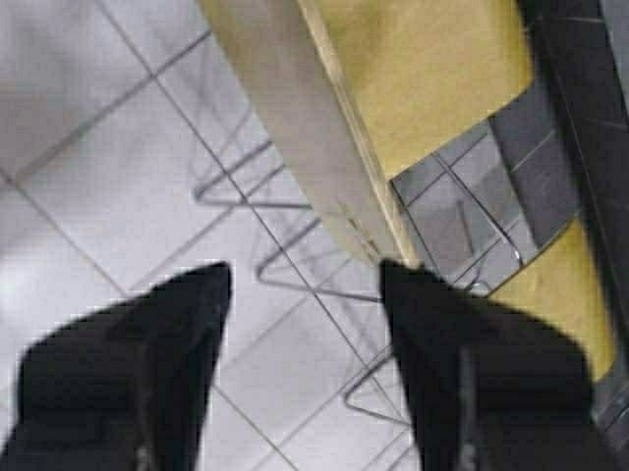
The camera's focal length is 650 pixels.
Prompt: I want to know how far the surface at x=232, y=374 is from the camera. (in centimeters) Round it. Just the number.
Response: 130

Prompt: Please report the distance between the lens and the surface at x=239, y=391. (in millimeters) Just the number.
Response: 1321

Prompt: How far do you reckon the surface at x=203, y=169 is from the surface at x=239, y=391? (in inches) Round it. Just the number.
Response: 18

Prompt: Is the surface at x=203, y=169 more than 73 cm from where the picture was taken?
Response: Yes.

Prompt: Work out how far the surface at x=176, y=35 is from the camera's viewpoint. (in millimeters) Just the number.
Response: 1030

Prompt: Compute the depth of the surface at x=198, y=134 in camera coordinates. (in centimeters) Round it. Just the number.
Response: 110

